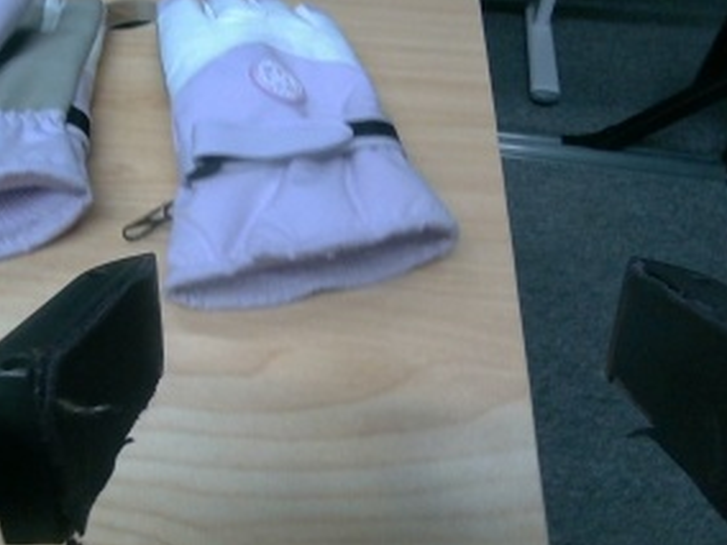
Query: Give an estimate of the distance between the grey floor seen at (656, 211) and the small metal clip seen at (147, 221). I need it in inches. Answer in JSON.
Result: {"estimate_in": 45.9}
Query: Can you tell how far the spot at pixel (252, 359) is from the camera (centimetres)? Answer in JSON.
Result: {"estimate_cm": 20.7}
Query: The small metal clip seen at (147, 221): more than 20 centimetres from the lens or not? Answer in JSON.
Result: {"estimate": true}
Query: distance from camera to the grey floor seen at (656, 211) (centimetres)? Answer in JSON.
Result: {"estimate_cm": 117.5}
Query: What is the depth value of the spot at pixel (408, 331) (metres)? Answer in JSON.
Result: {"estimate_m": 0.219}
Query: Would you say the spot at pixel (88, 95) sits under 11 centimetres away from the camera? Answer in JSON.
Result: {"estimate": false}
